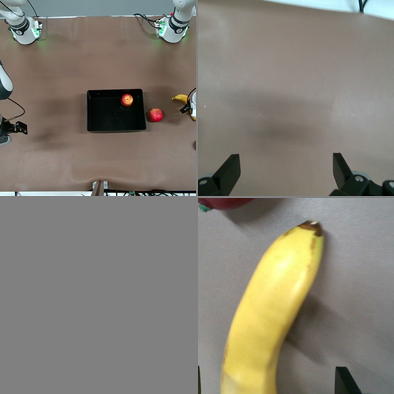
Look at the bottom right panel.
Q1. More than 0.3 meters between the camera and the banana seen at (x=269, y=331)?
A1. nope

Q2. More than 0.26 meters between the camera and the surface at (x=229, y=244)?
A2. nope

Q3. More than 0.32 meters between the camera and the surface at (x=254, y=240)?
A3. nope

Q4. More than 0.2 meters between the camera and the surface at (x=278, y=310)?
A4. nope

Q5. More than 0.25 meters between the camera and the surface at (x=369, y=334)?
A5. nope

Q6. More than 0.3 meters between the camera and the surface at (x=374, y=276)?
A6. nope

